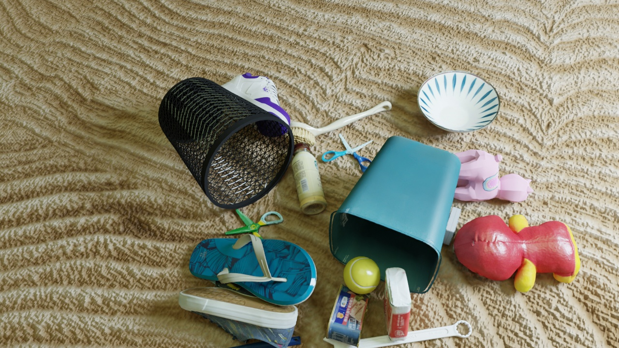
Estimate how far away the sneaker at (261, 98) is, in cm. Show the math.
Edge pixels: (236, 76), (283, 134)
Physical size across the view ~ 18.0 cm
Size in the image = sqrt((283 - 236)**2 + (134 - 76)**2) = 75 px
Focal length ~ 440 px
Distance from the camera = focal length * physical size / size in the image = 440 * 18.0 / 75 = 105.6 cm
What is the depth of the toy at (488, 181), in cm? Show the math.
Edge pixels: (455, 189), (533, 190)
Physical size across the view ~ 15.6 cm
Size in the image = sqrt((533 - 455)**2 + (190 - 189)**2) = 78 px
Distance from the camera = focal length * physical size / size in the image = 440 * 15.6 / 78 = 88.0 cm
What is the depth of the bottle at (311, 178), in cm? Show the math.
Edge pixels: (298, 143), (315, 214)
Physical size across the view ~ 15.8 cm
Size in the image = sqrt((315 - 298)**2 + (214 - 143)**2) = 73 px
Distance from the camera = focal length * physical size / size in the image = 440 * 15.8 / 73 = 95.2 cm
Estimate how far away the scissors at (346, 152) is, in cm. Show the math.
Edge pixels: (322, 155), (367, 167)
Physical size across the view ~ 10.6 cm
Size in the image = sqrt((367 - 322)**2 + (167 - 155)**2) = 47 px
Distance from the camera = focal length * physical size / size in the image = 440 * 10.6 / 47 = 99.2 cm
